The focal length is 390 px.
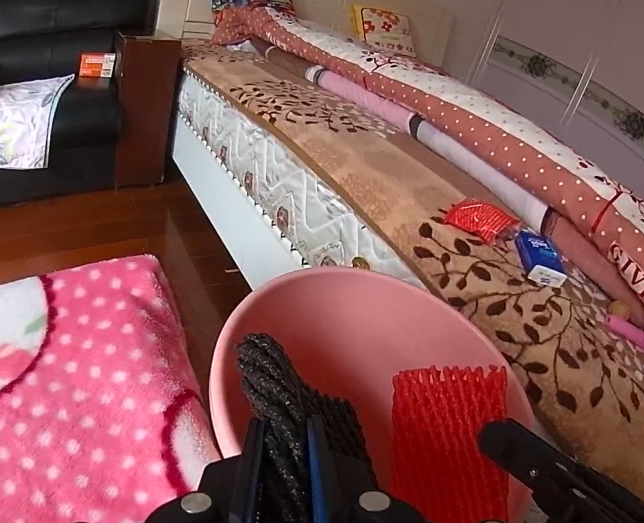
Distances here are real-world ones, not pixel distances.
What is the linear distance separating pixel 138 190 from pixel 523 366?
128.9 centimetres

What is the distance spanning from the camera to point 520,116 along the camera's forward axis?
598 mm

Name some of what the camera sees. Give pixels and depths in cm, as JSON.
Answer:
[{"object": "pink dotted blanket", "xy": [39, 440], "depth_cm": 15.1}, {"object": "black armchair", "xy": [52, 70], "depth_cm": 108.1}, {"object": "red packet", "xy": [479, 219], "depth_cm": 46.6}, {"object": "blue tissue pack", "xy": [540, 256], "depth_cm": 43.1}, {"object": "bed", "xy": [448, 202], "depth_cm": 53.3}]

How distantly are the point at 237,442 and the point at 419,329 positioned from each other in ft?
0.650

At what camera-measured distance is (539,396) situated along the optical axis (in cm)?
33.0

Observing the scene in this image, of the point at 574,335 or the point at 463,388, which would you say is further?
the point at 574,335

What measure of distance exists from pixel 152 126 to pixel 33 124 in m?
0.397

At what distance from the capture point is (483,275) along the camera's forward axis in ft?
1.380

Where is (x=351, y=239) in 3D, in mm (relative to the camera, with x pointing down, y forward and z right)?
(-34, 577, 43)

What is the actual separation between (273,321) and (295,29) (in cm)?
117.2

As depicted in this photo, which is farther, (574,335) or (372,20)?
(372,20)

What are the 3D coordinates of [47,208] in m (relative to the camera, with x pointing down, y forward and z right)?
(-0.221, 1.054, -0.898)

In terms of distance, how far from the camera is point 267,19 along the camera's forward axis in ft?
3.886

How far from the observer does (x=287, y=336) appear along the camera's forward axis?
0.274m

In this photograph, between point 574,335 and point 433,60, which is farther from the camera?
point 433,60

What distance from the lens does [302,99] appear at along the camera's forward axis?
2.654 ft

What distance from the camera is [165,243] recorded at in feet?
3.542

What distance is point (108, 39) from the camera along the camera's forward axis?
1191mm
